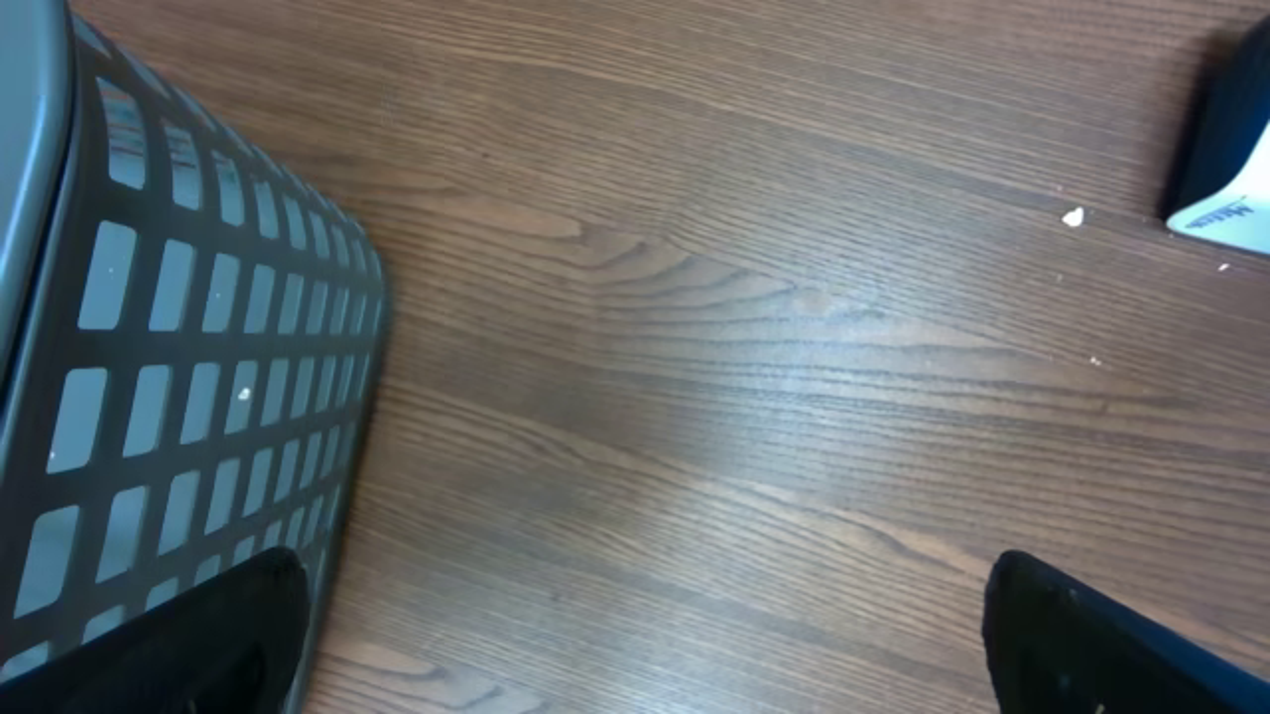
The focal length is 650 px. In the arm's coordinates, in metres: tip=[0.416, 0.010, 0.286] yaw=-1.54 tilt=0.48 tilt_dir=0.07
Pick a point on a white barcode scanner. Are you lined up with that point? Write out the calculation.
White barcode scanner: pixel (1219, 209)
Spot straight below the gripper: (646, 425)
Offset right in the image ≈ 0.299 m
Offset up in the image ≈ 0.120 m
Image right, in the arm's axes = (cos(yaw), sin(yaw)) = (cos(-1.54), sin(-1.54)) = (0.031, -1.000)
Image up, in the arm's axes = (-sin(yaw), cos(yaw)) = (1.000, 0.031)
Move = offset right × image right + offset up × image up = 0.299 × (0.031, -1.000) + 0.120 × (1.000, 0.031) = (0.129, -0.295) m
Target = tip + move = (0.416, 0.010) + (0.129, -0.295) = (0.545, -0.285) m
Length of the move = √(0.129² + (-0.295)²) = 0.322 m
Lined up (within 0.02 m)? 0.322 ≥ 0.02, so no
